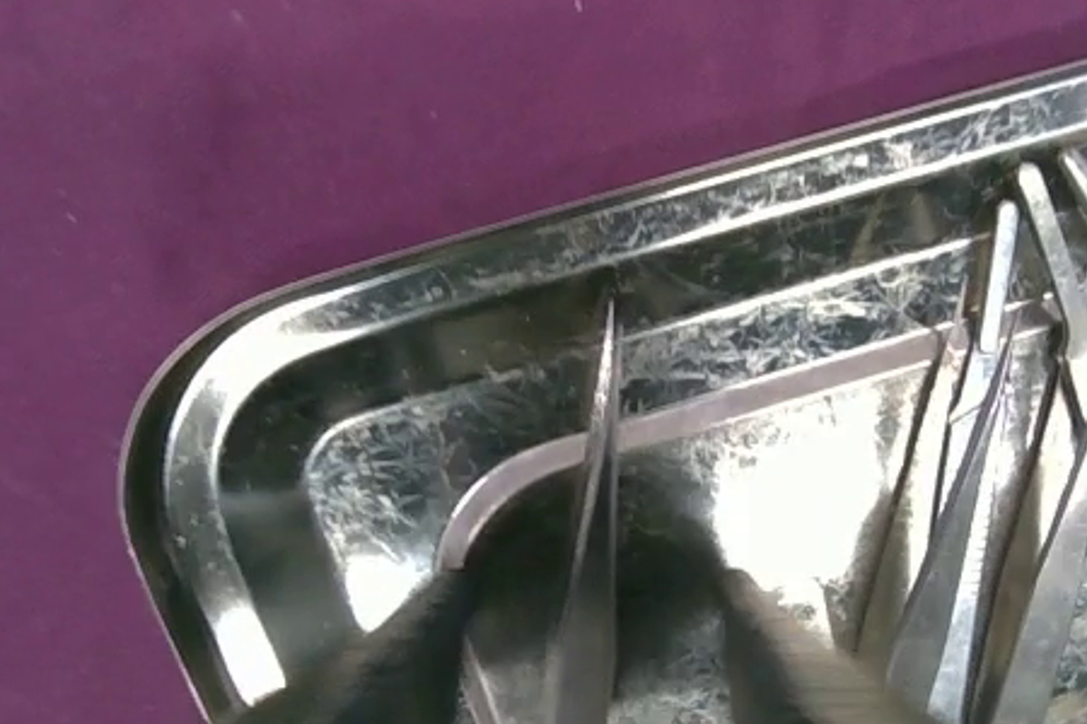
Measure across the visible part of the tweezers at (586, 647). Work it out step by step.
Real size ≈ 1.1 cm
Edge pixels: (551, 644), (613, 650)
Size in pixels = sqrt((613 - 551)^2 + (650 - 644)^2) = 62 px
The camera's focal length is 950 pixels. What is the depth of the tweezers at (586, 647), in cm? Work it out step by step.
Distance from the camera = focal length * real size / size in pixels = 950 * 1.1 / 62 = 16.9 cm
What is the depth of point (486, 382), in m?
0.146
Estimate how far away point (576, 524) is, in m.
0.153
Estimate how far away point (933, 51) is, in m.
0.141
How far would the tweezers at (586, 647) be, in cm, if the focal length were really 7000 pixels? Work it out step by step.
Distance from the camera = focal length * real size / size in pixels = 7000 * 1.1 / 62 = 124.2 cm
